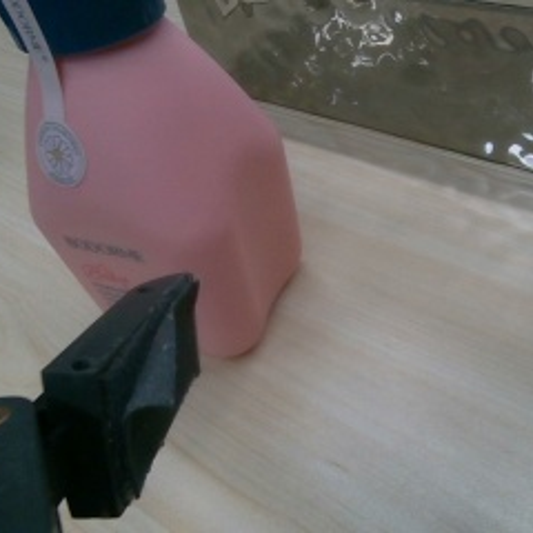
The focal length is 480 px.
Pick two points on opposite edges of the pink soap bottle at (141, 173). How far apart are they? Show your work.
Real size ≈ 7.6 cm
Edge pixels: (30, 192), (282, 150)
Size in the image = √((282 − 30)² + (192 − 150)²) = 255 px
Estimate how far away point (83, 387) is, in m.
0.063
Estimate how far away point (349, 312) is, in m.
0.193
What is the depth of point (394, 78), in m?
0.240
